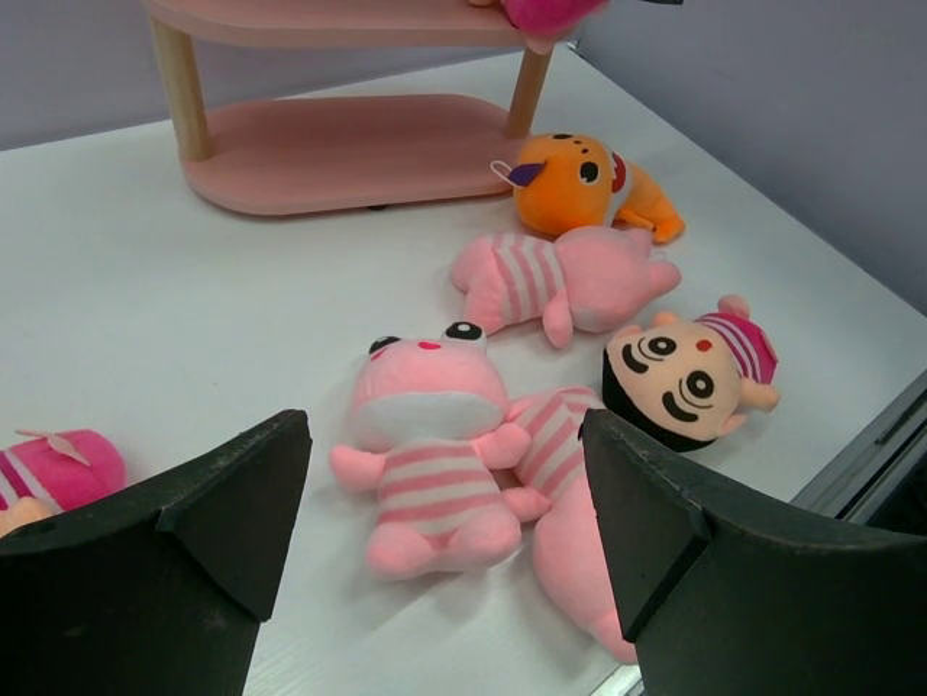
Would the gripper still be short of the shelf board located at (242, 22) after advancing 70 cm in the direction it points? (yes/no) no
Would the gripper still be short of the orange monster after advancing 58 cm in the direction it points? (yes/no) no
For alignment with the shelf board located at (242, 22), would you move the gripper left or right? left
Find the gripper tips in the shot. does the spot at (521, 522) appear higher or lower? lower
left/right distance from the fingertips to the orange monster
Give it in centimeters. 10.7 right
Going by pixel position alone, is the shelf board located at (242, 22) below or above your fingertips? above
